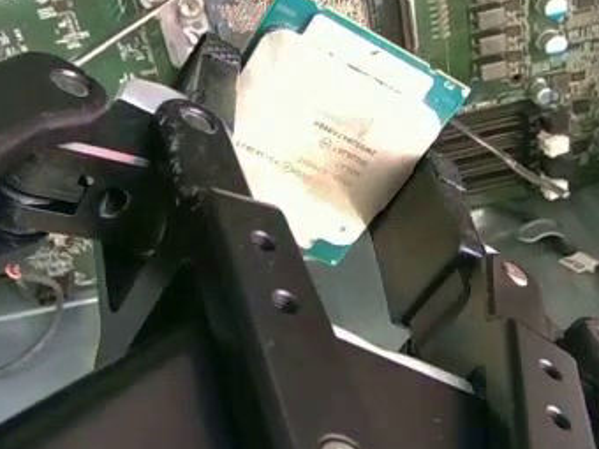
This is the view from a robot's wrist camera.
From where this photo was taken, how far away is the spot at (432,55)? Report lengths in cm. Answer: around 26.2 cm
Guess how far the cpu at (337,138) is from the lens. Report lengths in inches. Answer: around 5.8 in
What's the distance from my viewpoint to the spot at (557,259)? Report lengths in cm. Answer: around 27.8 cm
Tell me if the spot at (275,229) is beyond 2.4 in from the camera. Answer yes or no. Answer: yes
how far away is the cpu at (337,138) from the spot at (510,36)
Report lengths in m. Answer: around 0.142 m
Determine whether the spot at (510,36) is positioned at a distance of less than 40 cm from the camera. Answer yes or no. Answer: yes
